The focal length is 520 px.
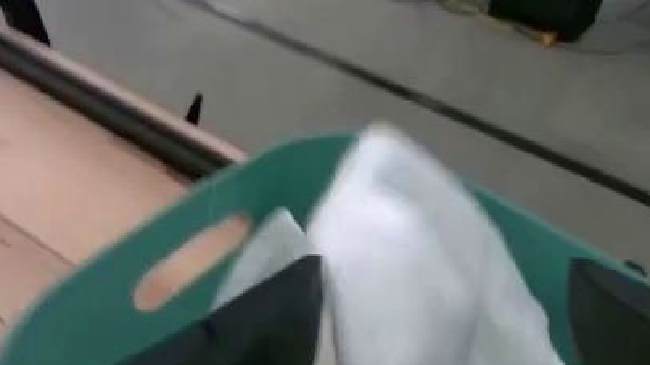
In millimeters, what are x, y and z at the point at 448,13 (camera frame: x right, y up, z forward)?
(632, 864, 2628)

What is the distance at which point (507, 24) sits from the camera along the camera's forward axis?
8.507ft

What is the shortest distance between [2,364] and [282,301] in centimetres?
12.8

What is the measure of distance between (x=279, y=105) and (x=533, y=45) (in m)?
1.326

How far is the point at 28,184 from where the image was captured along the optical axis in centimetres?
39.4

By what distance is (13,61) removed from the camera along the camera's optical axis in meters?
0.482

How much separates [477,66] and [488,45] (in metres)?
0.229

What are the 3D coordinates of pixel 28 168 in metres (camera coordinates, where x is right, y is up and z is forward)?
(-0.210, 0.010, 0.406)

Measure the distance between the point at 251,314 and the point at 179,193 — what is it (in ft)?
1.078

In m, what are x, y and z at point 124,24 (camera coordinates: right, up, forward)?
(-0.818, 0.653, 2.308)

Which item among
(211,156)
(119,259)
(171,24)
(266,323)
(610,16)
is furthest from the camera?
(610,16)

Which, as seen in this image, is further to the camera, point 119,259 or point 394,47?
point 394,47

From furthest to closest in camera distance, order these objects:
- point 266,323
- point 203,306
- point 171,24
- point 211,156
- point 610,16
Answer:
point 610,16, point 171,24, point 211,156, point 203,306, point 266,323

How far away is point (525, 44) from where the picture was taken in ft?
8.019

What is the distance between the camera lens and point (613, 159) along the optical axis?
6.034 ft

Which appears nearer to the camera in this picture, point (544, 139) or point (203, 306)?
point (203, 306)

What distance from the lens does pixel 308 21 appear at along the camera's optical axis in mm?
2455

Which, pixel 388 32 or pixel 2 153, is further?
pixel 388 32

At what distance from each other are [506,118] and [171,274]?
1.941 metres

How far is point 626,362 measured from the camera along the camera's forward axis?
0.251ft

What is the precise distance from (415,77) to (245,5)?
906 millimetres

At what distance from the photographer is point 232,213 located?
24.2 centimetres

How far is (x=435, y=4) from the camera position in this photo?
2693 millimetres
